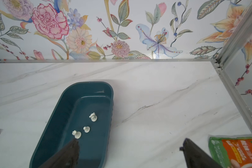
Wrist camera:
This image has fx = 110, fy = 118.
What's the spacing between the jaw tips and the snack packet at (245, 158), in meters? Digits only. 0.327
